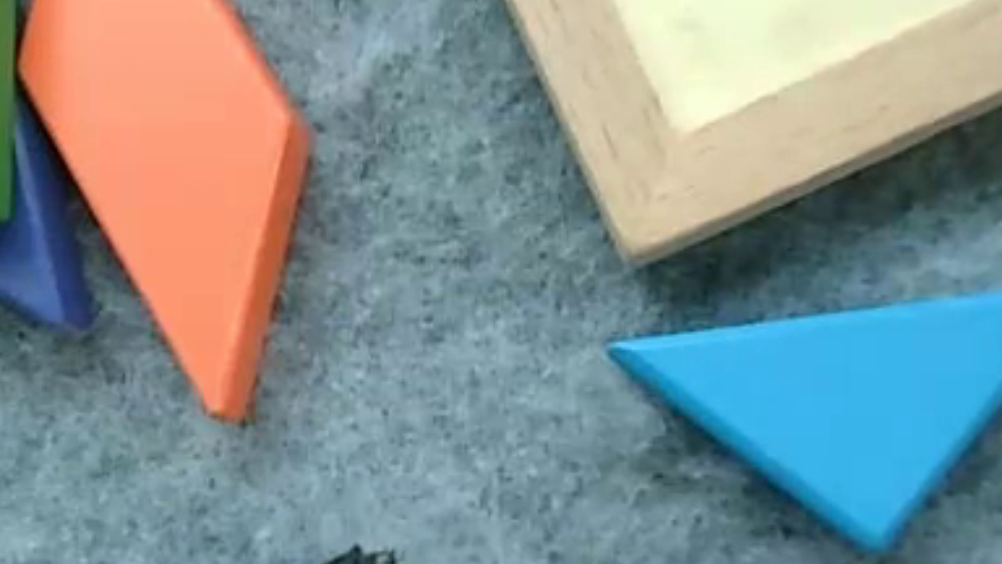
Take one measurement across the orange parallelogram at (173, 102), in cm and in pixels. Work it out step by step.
True size ~ 2.5 cm
Endpoints: (67, 162), (260, 53)
Apparent size = sqrt((260 - 67)**2 + (162 - 53)**2) = 222 px
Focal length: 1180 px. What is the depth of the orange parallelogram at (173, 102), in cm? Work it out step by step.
Depth = focal length * true size / apparent size = 1180 * 2.5 / 222 = 13.3 cm
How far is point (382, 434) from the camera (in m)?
0.130
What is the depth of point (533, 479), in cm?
12.7
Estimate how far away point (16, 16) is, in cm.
13.7
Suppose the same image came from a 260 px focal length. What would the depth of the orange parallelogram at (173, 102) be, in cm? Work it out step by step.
Depth = focal length * true size / apparent size = 260 * 2.5 / 222 = 2.9 cm
